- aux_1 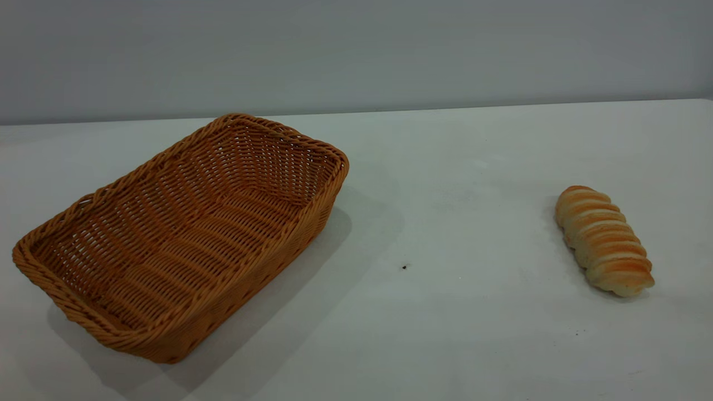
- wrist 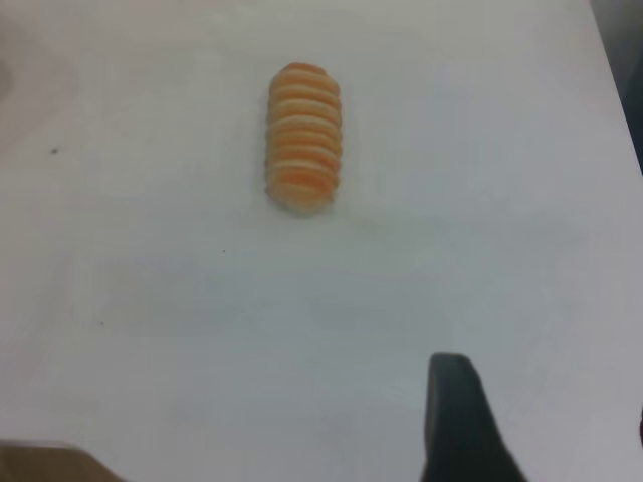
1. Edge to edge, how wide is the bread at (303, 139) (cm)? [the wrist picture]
Around 6.5 cm
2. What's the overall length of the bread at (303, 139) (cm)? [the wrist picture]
Around 13.6 cm
